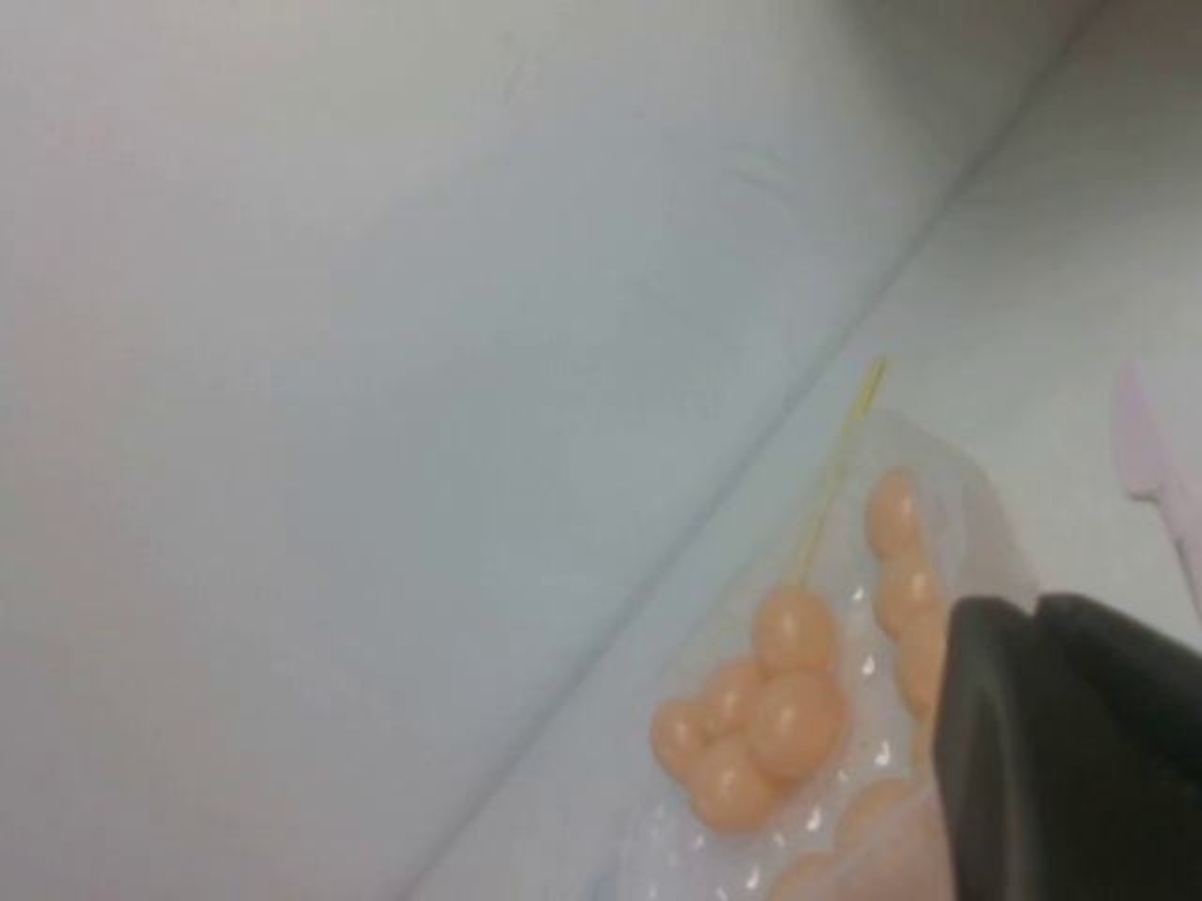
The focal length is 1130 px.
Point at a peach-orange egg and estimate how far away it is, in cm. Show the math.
Position in the image: (795, 633)
Endpoints: (795, 586), (795, 671)
Apparent size = 671 - 586 = 85 px
Physical size: about 4.2 cm
Depth = focal length * physical size / apparent size = 1130 * 4.2 / 85 = 55.8 cm
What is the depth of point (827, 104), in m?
0.694
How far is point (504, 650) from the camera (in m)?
0.819
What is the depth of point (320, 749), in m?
0.826
